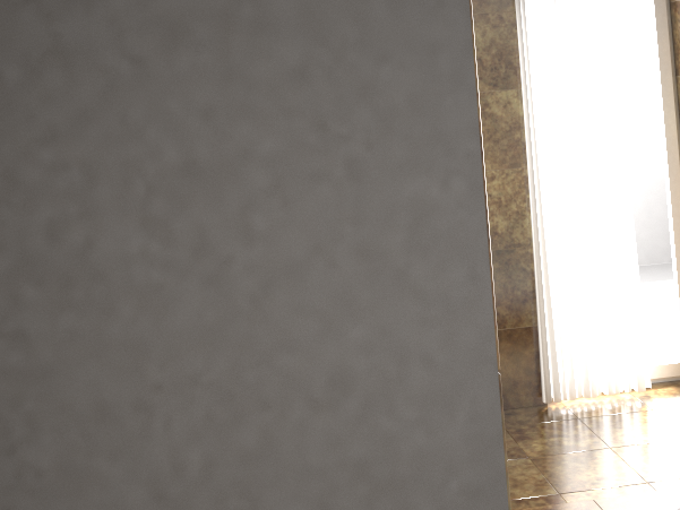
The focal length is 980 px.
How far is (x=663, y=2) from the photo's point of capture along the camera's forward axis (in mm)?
4545

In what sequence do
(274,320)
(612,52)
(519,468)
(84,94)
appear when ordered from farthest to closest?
(612,52), (519,468), (274,320), (84,94)

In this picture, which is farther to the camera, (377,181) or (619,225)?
(619,225)

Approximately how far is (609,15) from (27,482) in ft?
14.0

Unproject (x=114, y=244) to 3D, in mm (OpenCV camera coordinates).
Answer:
(-115, -6, 511)

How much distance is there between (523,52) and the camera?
4353 mm

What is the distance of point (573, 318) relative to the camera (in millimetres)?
4590

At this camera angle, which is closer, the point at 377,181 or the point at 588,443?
the point at 377,181

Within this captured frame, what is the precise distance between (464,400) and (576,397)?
4.25 meters

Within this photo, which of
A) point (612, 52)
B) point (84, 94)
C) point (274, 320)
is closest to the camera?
point (84, 94)

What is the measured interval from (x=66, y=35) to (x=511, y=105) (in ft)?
13.4

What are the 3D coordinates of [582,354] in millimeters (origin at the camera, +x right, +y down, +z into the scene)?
(1084, 426, 4621)

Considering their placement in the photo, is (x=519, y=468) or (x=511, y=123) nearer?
(x=519, y=468)

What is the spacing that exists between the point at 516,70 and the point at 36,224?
13.5ft

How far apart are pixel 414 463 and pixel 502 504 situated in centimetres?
5

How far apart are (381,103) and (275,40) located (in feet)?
0.22

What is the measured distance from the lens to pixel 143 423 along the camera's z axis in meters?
0.53

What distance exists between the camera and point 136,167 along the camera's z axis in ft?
1.66

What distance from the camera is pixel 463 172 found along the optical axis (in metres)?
0.53

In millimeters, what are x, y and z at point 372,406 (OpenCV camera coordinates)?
(17, 77, 544)

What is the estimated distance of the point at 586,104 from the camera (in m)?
4.44

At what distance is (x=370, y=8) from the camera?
0.51m

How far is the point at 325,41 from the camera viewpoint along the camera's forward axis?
51 centimetres
